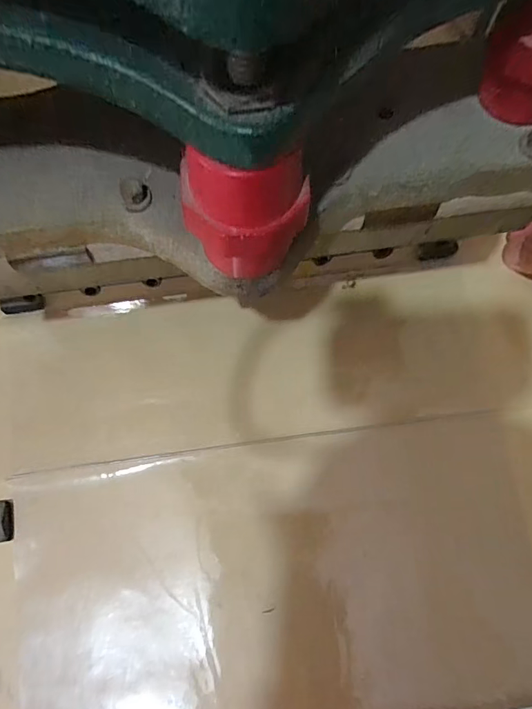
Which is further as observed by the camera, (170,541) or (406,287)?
(406,287)

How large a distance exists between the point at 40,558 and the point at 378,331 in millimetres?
231

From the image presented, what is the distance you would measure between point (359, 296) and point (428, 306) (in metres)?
0.042

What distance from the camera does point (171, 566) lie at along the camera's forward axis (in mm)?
223

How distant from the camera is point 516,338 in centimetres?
27.8

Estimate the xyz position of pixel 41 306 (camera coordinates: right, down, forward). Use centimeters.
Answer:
(-13.6, -2.5, 27.5)

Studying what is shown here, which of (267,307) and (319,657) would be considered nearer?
(319,657)

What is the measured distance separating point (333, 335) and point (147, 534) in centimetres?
15.7

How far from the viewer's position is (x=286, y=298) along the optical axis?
0.278 metres

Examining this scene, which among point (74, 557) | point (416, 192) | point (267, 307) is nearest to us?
point (416, 192)

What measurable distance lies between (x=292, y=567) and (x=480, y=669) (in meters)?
0.109

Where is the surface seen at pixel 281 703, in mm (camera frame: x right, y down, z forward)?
(8, 178, 193)

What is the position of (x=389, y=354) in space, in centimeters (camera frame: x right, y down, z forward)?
(7.1, 0.4, 27.0)

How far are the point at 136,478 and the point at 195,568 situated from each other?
0.197ft

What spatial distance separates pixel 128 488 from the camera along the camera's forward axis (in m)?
0.236

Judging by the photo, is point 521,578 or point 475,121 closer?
point 475,121

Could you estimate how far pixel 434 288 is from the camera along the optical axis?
0.293m

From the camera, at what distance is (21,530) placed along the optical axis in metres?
0.220

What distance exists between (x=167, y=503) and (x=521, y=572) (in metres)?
0.197

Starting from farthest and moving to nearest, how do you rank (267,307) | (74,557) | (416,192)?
(267,307) > (74,557) > (416,192)

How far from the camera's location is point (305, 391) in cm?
25.9

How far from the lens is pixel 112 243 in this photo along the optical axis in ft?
0.592

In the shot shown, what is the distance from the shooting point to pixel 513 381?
0.878ft
